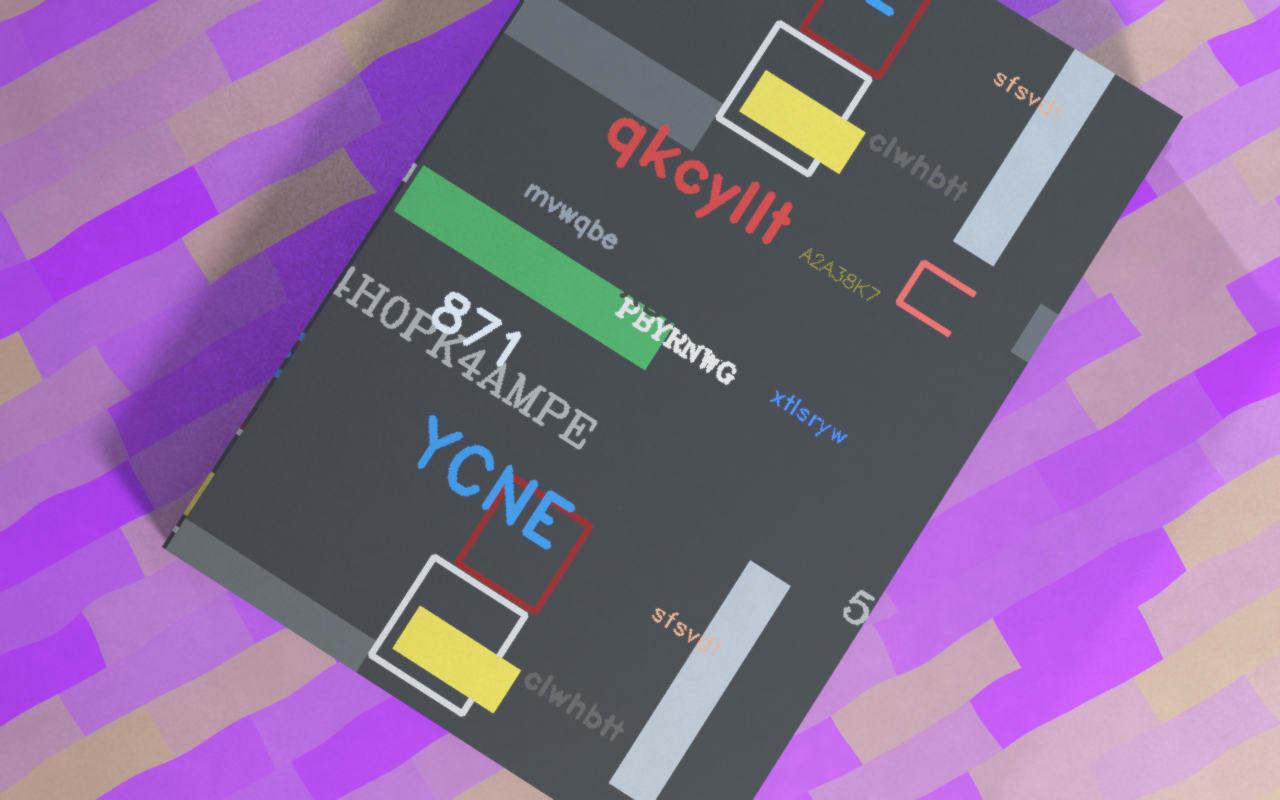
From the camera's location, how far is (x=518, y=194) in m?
0.633

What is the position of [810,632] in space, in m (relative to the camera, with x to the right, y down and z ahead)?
(0.032, 0.044, 0.624)

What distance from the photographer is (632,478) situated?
627 millimetres

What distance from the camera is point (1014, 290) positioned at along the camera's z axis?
631 mm

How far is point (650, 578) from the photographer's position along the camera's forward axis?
0.625 metres

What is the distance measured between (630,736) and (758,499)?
0.168ft

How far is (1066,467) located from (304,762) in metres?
0.161

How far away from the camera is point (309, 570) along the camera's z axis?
62.5 centimetres

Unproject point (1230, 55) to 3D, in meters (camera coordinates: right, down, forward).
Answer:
(0.119, -0.069, 0.658)

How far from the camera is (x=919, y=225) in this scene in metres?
0.633

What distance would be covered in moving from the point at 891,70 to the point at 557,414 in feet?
0.306

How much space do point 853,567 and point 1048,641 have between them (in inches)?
1.85

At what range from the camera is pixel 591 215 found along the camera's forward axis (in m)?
0.633

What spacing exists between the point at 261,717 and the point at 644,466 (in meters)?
0.091

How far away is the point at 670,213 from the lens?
2.076 feet

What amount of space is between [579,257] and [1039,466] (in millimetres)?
101

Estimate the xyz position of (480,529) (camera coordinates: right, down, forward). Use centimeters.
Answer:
(-3.0, 2.5, 62.6)

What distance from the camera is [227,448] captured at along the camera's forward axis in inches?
24.73
